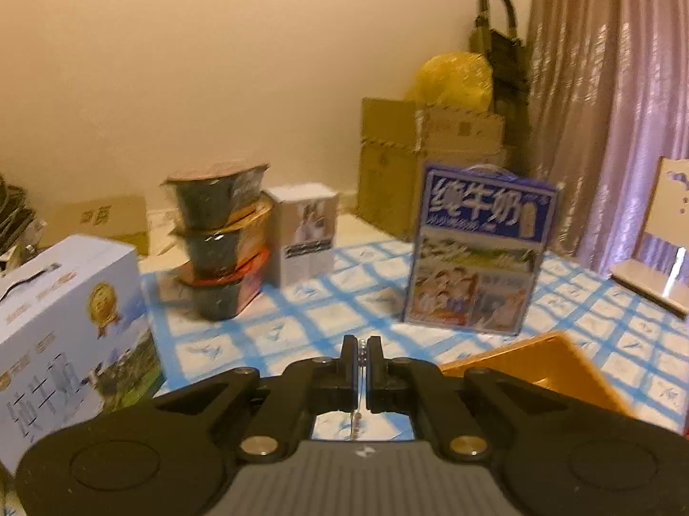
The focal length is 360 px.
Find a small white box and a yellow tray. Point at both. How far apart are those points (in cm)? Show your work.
Small white box: pixel (303, 220), depth ≈ 66.9 cm
Yellow tray: pixel (547, 360), depth ≈ 43.4 cm
Gap in the image plane ≈ 42.7 cm
Depth gap = 66.9 − 43.4 = 23.5 cm
Distance = √(gap in the image plane² + depth gap²) = √(42.7² + 23.5²) = 48.7 cm
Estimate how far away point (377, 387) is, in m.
0.10
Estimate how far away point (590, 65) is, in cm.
137.5
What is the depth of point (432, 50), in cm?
141.0
